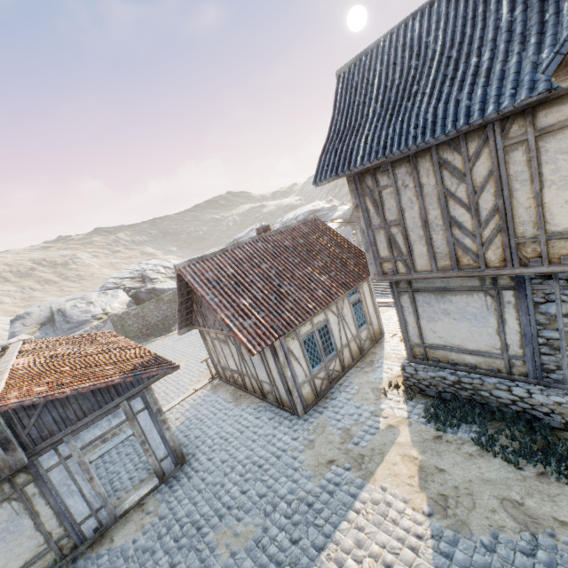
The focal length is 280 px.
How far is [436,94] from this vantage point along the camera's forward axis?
5691 mm

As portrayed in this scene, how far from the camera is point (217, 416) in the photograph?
1113cm

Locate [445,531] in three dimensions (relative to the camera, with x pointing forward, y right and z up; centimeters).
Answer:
(538, 307, -468)

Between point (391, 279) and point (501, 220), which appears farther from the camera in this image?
point (391, 279)

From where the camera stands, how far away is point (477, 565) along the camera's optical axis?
4797mm

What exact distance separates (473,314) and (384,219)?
3.25 m

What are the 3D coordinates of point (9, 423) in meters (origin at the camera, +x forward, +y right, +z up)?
(6.59, -6.38, -3.25)

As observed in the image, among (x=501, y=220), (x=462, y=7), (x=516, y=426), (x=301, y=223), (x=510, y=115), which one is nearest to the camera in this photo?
(x=510, y=115)

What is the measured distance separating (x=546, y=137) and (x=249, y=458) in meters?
10.2

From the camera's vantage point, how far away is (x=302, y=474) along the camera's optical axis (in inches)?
296

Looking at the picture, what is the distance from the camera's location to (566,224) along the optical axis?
4887 mm

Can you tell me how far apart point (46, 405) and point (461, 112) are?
11.1 m

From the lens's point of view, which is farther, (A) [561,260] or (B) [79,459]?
(B) [79,459]

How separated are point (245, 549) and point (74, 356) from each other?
30.6 ft

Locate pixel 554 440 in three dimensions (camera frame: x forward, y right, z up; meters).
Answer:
(6.33, 6.02, -3.49)

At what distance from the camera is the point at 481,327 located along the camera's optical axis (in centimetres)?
707

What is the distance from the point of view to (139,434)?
8344 millimetres

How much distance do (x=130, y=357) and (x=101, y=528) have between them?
16.0ft

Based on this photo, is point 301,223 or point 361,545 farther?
point 301,223

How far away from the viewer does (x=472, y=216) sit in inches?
228

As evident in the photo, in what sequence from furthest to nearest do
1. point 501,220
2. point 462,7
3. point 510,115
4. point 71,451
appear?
point 71,451
point 462,7
point 501,220
point 510,115

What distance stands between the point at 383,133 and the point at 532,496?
7.92 meters

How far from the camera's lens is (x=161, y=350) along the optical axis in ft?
70.1
